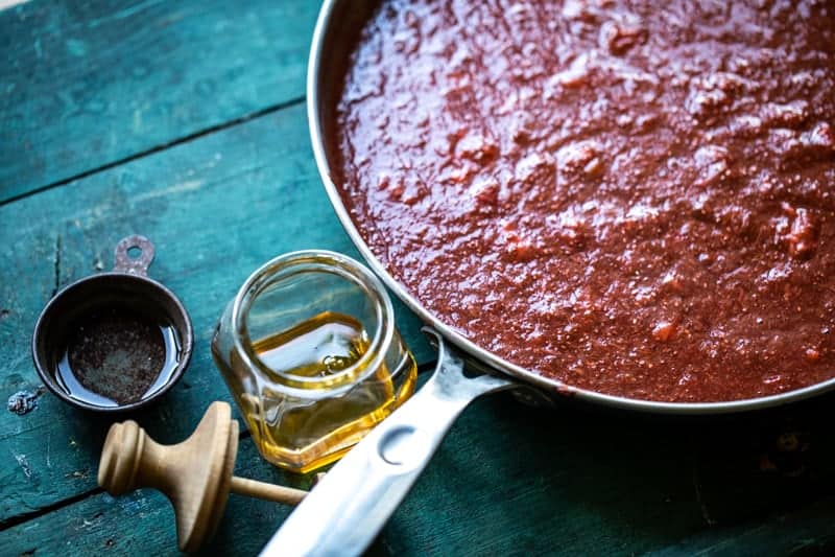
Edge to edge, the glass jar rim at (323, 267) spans sixty millimetres.
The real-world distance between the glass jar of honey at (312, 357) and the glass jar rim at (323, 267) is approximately thirty-six millimetres.
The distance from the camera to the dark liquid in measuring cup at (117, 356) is five hundred forty-two millimetres.
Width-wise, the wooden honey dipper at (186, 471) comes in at fifty-four millimetres.
